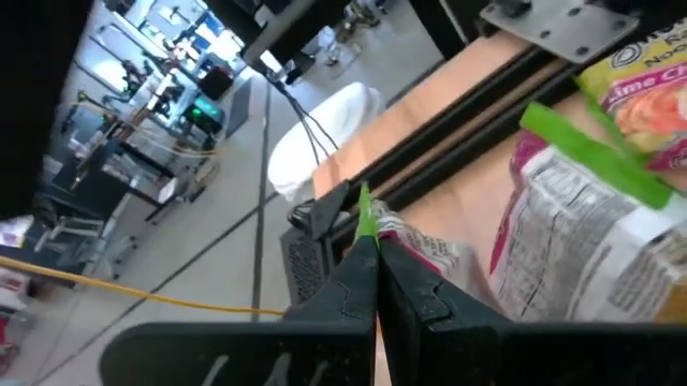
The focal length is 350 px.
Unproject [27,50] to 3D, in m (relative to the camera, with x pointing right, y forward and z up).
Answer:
(-0.091, 0.098, 0.042)

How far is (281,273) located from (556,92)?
1785 mm

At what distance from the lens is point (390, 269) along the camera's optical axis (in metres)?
0.082

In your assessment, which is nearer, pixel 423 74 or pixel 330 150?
pixel 330 150

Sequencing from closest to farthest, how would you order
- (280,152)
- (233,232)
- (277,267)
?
(280,152) < (277,267) < (233,232)

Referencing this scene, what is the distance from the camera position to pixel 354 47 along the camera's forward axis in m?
3.230

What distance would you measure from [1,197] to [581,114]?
349 mm

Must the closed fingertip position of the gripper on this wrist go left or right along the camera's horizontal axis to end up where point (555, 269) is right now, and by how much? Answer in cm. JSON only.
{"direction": "right", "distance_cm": 8.3}

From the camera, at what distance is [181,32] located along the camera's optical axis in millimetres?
4308

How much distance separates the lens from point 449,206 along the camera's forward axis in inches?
12.56

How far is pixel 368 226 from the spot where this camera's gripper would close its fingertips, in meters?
0.011

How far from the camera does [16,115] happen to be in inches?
3.96

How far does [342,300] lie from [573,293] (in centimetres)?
12.6

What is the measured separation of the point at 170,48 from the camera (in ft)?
14.120

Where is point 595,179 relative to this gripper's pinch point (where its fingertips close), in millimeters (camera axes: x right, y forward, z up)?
(91, 30, 26)

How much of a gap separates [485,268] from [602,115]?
0.144m

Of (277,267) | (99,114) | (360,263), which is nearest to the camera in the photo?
(360,263)

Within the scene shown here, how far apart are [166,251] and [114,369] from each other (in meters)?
3.709

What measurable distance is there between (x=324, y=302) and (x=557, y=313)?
140 millimetres

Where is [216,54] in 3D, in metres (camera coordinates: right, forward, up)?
(-1.726, 4.600, 1.897)

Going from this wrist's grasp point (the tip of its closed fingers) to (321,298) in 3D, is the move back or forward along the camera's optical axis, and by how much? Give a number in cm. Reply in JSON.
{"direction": "back", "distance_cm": 4.3}

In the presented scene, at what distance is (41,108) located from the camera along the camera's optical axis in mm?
105

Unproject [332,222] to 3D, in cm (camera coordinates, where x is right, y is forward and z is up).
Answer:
(-1.5, 38.7, -2.9)

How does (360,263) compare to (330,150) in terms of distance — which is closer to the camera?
(360,263)

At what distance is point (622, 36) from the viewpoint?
10.68 inches

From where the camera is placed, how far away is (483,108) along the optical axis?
350 millimetres

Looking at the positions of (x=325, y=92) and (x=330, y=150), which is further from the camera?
(x=325, y=92)
